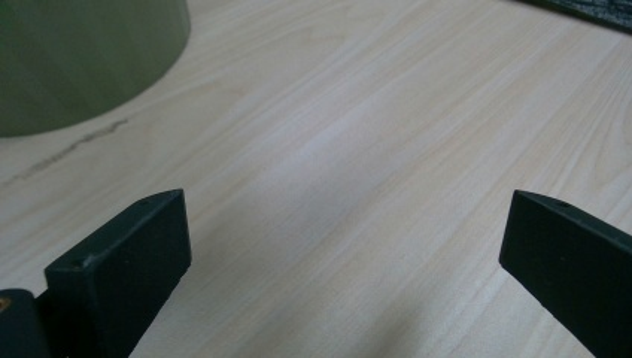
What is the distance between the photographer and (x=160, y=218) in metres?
0.072

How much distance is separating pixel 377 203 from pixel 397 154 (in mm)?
31

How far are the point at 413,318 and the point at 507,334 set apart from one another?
3.7 cm

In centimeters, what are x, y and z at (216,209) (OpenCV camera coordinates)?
(-4.5, 1.4, 14.8)

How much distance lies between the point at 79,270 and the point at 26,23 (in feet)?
0.442

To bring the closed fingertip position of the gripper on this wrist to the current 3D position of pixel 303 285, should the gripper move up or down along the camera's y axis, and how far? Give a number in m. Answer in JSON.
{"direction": "down", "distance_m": 0.036}

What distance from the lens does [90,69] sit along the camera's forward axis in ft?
0.510

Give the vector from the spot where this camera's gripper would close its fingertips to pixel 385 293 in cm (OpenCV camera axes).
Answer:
(1.9, 3.9, 1.9)

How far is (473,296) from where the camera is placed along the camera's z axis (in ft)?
0.435

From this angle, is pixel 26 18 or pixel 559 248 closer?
pixel 559 248

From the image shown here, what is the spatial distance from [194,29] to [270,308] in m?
0.185

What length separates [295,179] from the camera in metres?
0.157

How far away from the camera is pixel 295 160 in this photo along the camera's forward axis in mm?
163

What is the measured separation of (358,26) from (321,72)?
54mm

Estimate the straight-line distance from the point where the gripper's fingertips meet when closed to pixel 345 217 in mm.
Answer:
36

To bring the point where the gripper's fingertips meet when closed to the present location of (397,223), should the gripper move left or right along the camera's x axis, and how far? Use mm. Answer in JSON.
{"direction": "right", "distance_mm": 28}

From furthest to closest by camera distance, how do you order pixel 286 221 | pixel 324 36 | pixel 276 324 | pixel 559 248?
pixel 324 36 > pixel 286 221 > pixel 276 324 > pixel 559 248

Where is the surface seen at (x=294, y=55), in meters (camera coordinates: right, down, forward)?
(-0.014, -0.077, 0.203)

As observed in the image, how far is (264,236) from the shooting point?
0.142 m

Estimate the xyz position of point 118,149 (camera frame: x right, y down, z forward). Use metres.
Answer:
(-0.100, -0.015, 0.162)

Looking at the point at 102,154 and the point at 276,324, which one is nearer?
the point at 276,324

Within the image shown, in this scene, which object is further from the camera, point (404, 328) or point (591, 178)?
point (591, 178)

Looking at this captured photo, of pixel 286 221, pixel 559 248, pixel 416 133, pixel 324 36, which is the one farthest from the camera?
pixel 324 36

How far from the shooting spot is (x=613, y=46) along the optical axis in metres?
0.222

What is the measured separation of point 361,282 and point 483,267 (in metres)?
0.054

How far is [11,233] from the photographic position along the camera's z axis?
5.45 inches

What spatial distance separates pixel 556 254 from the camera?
0.072 meters
